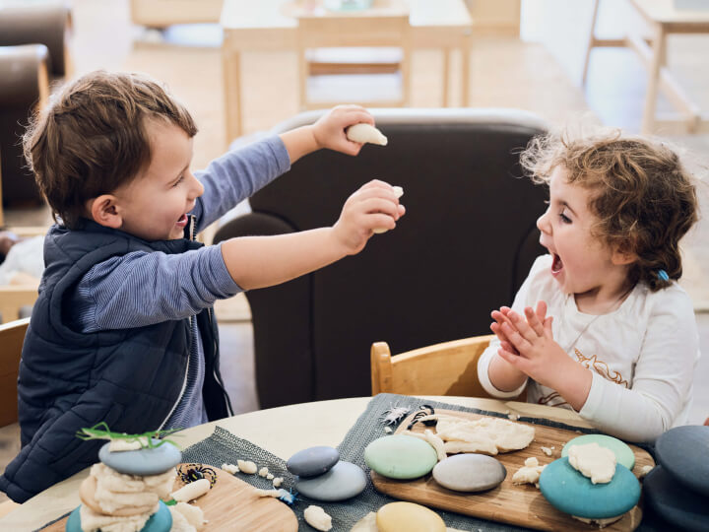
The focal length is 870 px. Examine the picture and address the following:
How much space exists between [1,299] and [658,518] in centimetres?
170

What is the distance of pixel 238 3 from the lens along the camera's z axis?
397cm

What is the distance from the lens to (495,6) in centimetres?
562

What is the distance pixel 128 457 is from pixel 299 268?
1.09 feet

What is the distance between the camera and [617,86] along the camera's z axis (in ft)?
16.0

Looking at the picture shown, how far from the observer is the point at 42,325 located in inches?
46.4

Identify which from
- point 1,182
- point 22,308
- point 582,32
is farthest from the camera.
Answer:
point 582,32

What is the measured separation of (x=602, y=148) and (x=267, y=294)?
1018 mm

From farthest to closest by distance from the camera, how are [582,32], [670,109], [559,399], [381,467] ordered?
1. [582,32]
2. [670,109]
3. [559,399]
4. [381,467]

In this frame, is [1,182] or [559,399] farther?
[1,182]

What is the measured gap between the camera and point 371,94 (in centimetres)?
377

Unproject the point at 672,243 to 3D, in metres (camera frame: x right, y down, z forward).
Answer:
(0.49, -0.03, 1.36)

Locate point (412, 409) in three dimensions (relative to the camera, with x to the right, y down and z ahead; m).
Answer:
(0.08, 0.21, 1.26)

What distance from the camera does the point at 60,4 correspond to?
13.0 feet

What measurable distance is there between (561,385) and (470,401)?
144mm

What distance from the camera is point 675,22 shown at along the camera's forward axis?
3.78 meters

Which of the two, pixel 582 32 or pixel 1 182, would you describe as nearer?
pixel 1 182

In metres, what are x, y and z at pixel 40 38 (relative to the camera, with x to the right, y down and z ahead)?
(-1.39, -1.00, 3.87)

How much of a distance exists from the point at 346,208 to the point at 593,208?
17.7 inches

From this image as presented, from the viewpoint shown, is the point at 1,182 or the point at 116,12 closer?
the point at 1,182

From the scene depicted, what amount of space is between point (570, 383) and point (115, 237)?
2.17 feet

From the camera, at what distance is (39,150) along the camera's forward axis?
1.16 m

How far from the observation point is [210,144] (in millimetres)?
4230
